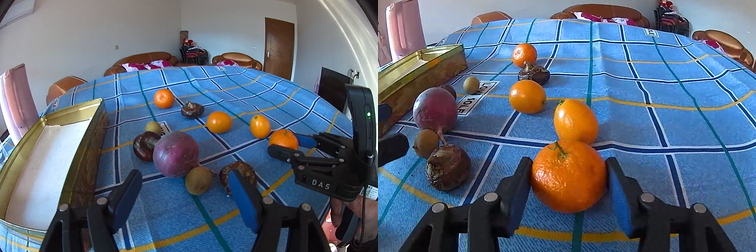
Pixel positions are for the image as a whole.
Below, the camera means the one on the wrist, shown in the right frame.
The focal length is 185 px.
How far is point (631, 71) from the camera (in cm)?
30.3
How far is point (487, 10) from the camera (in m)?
2.073
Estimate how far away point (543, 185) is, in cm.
9.4
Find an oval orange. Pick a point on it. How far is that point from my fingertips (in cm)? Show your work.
Where the fingertips would meet: pixel (569, 164), depth ~ 12.9 cm
Oval orange: pixel (576, 121), depth ~ 13.9 cm
Forward = object depth - fingertip depth = 13.9 - 12.9 = 1.0 cm
Right of the fingertips ~ 0.5 cm
Down from the fingertips ~ -3.1 cm
Total distance = sqrt(forward**2 + right**2 + down**2) = sqrt(1.0**2 + 0.5**2 + (-3.1)**2) = 3.3 cm
